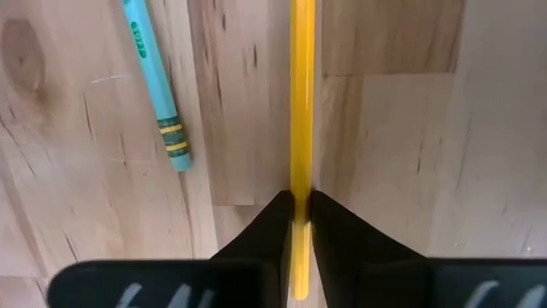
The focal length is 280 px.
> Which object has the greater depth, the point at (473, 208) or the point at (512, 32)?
The more distant is the point at (473, 208).
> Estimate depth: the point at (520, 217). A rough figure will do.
11 cm or so.
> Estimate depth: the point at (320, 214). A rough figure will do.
It's roughly 9 cm from the lens.
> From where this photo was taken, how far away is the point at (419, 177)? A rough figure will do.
Its depth is about 10 cm.
